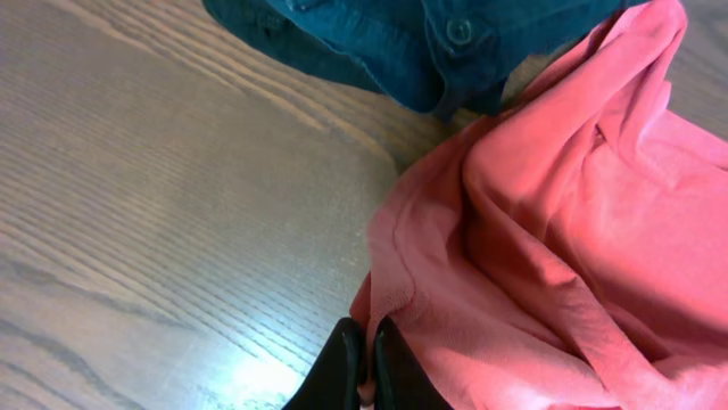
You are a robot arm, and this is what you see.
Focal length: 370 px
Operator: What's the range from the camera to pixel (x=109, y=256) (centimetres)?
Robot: Looks like 28.1 cm.
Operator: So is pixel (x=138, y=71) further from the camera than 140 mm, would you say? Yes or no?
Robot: yes
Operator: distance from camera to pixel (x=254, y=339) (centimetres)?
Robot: It's about 27.9 cm away.
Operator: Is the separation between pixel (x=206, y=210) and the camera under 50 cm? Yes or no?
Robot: yes
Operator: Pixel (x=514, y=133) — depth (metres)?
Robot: Roughly 0.264 m.
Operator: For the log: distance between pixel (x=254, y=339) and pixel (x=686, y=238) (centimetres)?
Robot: They're about 33.9 cm apart.
